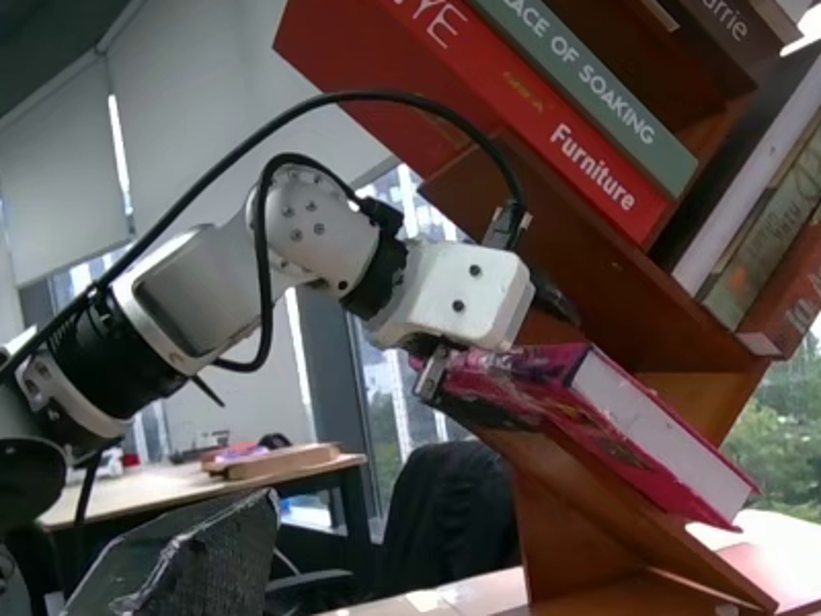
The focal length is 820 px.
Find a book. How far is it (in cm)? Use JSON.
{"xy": [590, 413], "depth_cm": 39.3}
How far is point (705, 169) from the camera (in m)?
0.544
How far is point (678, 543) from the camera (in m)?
0.550
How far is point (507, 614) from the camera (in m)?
0.638
